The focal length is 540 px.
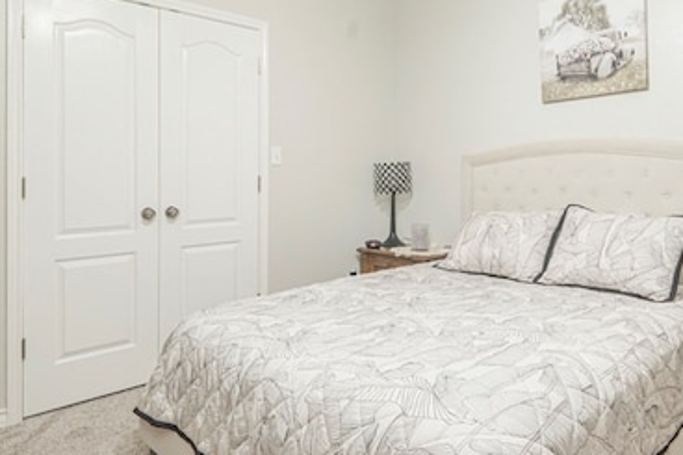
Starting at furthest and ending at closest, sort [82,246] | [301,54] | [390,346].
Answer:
1. [301,54]
2. [82,246]
3. [390,346]

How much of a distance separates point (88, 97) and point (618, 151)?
2741 millimetres

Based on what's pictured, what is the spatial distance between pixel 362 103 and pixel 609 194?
1.89 metres

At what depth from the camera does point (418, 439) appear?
1.13 metres

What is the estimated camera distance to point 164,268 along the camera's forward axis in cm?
309

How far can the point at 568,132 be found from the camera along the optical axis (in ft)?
9.84

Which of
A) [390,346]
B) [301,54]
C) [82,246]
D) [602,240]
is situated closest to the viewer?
[390,346]

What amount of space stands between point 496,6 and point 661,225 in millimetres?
1844

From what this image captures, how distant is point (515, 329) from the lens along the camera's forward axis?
1.77m

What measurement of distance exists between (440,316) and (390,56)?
2.69 meters

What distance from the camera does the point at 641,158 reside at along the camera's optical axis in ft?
8.65

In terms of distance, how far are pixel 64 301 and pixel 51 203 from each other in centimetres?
48

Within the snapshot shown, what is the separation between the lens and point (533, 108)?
3173 millimetres

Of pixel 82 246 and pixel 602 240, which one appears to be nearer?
pixel 602 240

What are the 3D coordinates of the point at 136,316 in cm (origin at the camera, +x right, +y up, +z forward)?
(-106, -45, 302)

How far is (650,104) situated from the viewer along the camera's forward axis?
104 inches

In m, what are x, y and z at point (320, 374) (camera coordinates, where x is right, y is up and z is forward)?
(-0.05, -0.38, 1.46)

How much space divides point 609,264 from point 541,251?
0.37 metres

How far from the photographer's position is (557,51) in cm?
300

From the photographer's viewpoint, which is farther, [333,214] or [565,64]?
[333,214]

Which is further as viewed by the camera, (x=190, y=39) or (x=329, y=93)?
(x=329, y=93)

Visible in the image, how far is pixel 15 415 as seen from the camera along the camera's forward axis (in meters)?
2.68

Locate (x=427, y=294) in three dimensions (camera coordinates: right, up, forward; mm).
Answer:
(386, -286, 2351)
